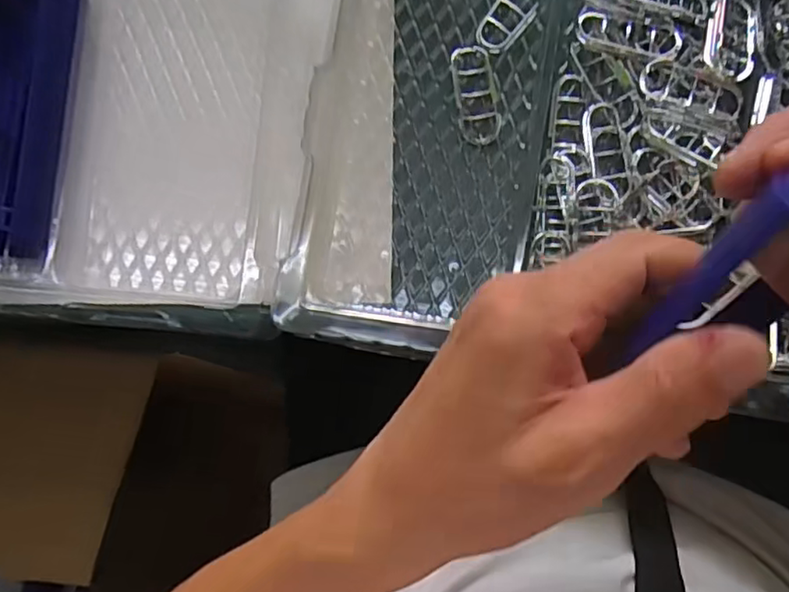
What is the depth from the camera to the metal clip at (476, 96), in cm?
33.6
